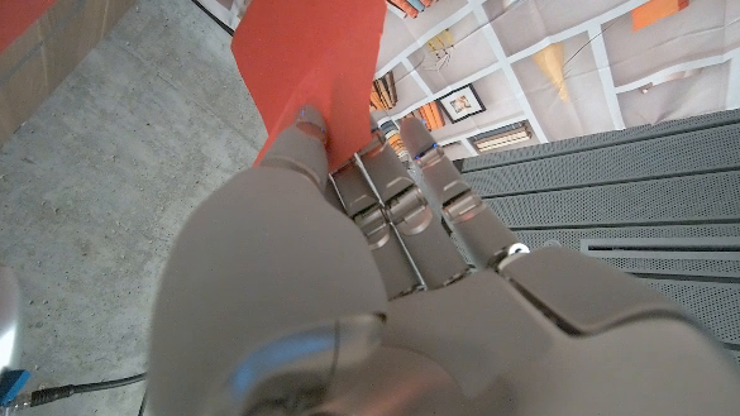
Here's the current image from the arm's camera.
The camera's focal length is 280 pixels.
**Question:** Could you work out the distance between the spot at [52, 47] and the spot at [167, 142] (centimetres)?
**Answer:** The estimated distance from the spot at [167, 142] to the spot at [52, 47] is 27.1 centimetres.

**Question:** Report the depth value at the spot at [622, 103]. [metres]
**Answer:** The range from the camera to the spot at [622, 103] is 0.608 metres.

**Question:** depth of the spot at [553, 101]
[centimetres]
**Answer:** Along the camera's viewing axis, the spot at [553, 101] is 66.4 centimetres out.

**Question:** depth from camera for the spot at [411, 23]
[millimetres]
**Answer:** The depth of the spot at [411, 23] is 628 millimetres.

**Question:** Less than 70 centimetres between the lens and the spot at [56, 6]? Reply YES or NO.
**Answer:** YES

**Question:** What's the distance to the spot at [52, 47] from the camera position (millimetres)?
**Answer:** The range from the camera to the spot at [52, 47] is 485 millimetres.

